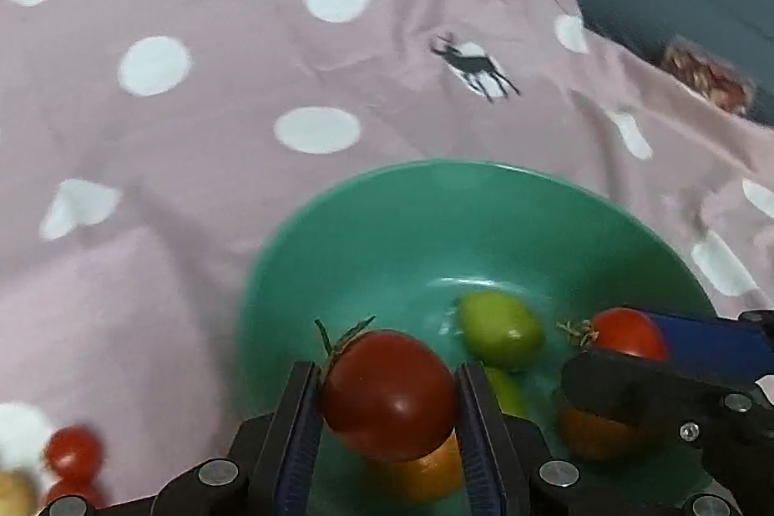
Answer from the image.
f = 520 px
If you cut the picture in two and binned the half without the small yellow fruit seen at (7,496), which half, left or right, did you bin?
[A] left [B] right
B
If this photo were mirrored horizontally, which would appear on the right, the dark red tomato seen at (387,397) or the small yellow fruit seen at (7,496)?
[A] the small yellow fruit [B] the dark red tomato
A
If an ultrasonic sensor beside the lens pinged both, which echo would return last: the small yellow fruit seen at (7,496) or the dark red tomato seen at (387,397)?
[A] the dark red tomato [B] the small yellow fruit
B
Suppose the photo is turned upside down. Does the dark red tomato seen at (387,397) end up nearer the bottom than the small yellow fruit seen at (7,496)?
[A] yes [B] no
A
